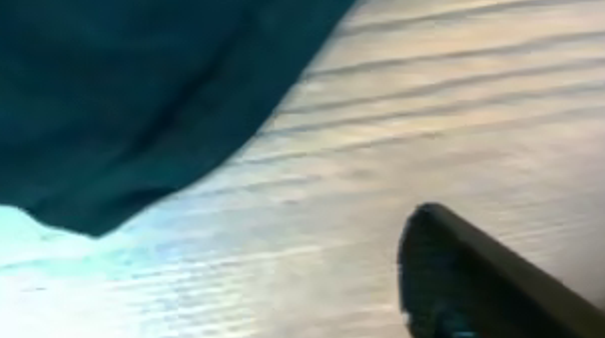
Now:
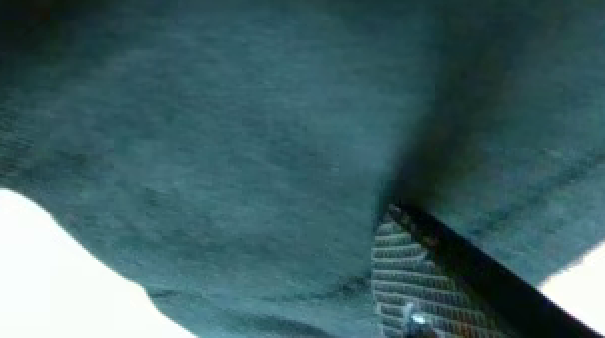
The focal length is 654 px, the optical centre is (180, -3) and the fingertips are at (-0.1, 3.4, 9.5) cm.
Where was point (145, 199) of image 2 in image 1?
out of view
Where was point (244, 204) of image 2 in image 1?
[33, 108]
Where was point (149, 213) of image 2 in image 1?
out of view
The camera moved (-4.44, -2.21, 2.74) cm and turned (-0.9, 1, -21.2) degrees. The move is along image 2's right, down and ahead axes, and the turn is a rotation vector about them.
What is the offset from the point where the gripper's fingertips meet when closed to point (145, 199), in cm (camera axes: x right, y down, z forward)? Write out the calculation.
Same point in image 1: out of view, so can't triangulate
Depth ≈ 10.2 cm
Right of the camera = (x - centre x) * depth / focal length = (145 - 180) * 10.2 / 654 = -0.5 cm
Down from the camera = (y - centre y) * depth / focal length = (199 - (-3)) * 10.2 / 654 = 3.2 cm
From the fingertips = (right, down, depth) - fingertips = (-0.5, 3.2, 10.2) - (-0.1, 3.4, 9.5) = (-0.4, -0.2, 0.7) cm
Is that point where the fingertips would close? maybe
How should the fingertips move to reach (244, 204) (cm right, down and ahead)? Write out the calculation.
Same point in image 1: (33, 108)
Lens distortion: small
With the camera's turn undone = (33, 108) rotated by (0.9, -1, 21.2) degrees = (-7, 35)
Parallax in x = -7 - 244 = -251 px
Pixels from centre = -7 - 180 = -187 px
Depth = (focal length * move right - pixels from centre * move ahead) / parallax = (654 * (-4.44) - (-187) * 2.74) / (-251) = (-2903.76 - (-512.38)) / (-251) = -2391.38 / (-251) = 9.5 cm
Right of the camera = (x - centre x) * depth / focal length = (244 - 180) * 9.5 / 654 = 0.9 cm
Down from the camera = (y - centre y) * depth / focal length = (204 - (-3)) * 9.5 / 654 = 3.0 cm
From the fingertips = (right, down, depth) - fingertips = (0.9, 3.0, 9.5) - (-0.1, 3.4, 9.5) = (1.0, -0.4, 0.0) cm
Is that point where the fingertips would close? yes
